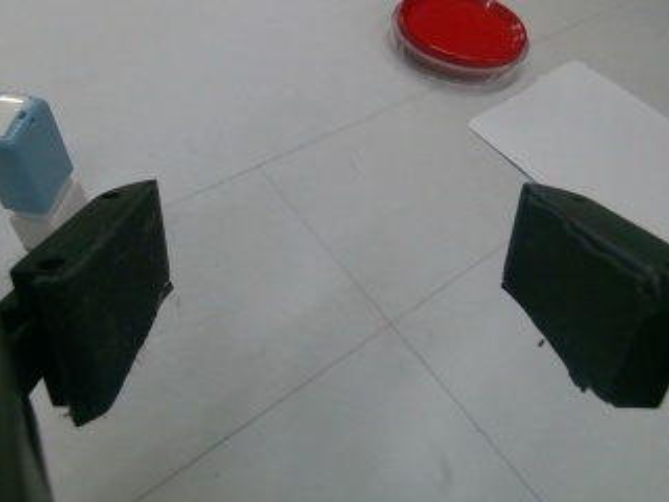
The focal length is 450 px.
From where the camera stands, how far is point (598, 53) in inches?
11.63

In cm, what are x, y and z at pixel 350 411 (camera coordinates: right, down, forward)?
(0.5, 5.2, 14.7)

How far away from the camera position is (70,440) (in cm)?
12.8

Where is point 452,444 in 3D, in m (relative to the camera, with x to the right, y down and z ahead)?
(0.038, 0.062, 0.147)

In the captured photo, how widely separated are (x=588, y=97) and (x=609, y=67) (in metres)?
0.04

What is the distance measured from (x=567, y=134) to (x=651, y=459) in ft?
0.52

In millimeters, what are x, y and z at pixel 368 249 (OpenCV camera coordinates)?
(14, 0, 183)

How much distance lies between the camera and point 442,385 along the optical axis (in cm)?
15.7

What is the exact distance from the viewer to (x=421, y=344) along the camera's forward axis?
0.540 feet

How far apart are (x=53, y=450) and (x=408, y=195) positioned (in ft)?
0.53

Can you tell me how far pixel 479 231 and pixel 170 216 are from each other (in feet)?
0.42

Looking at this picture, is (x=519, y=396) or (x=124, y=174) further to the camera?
(x=124, y=174)

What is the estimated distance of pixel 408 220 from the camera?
19.5 centimetres

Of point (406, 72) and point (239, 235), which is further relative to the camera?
point (406, 72)

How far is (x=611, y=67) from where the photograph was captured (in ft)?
0.94

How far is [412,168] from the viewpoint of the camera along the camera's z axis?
0.698ft

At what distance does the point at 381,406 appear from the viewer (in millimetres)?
150

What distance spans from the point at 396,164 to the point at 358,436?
12.2 centimetres

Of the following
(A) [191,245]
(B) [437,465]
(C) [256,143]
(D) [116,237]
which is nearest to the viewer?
(D) [116,237]

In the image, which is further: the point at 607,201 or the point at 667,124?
the point at 667,124

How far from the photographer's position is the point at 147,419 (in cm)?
13.5

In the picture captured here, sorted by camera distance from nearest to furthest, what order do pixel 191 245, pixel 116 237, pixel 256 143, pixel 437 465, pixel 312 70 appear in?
pixel 116 237 → pixel 437 465 → pixel 191 245 → pixel 256 143 → pixel 312 70

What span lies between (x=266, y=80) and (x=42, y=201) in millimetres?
135
